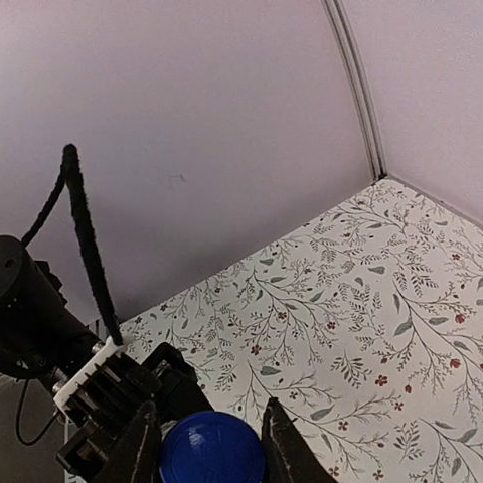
Query: i need the depth for the blue cap
Use centimetres. Number only.
Result: 8
